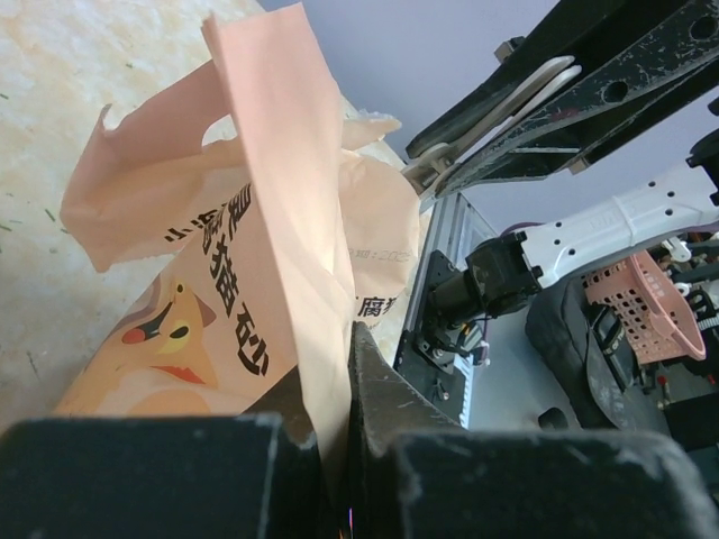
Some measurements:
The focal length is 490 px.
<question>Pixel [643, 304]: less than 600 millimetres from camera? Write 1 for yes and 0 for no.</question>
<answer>0</answer>
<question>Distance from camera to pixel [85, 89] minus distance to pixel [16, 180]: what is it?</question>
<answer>79 millimetres</answer>
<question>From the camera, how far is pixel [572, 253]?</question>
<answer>543 millimetres</answer>
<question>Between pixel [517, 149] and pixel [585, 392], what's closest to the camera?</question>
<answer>pixel [517, 149]</answer>
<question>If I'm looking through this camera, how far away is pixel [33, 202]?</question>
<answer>346 millimetres</answer>
